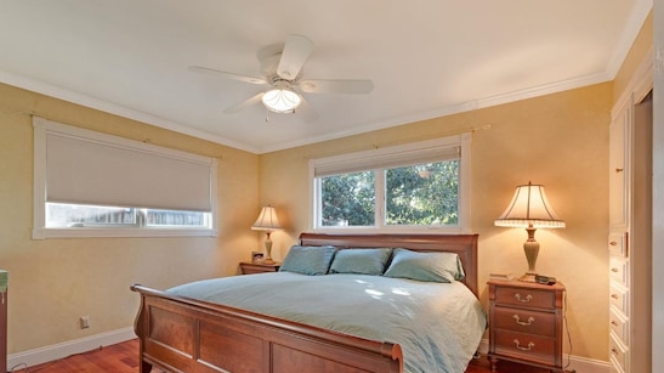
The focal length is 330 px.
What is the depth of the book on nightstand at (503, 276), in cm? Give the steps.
Edges: (489, 276), (513, 277)
Actual span ≈ 22.1 cm
Span in pixels = √((513 − 489)² + (277 − 276)²) = 24 px
Depth = focal length × actual span / span in pixels = 330 × 22.1 / 24 = 303.9 cm
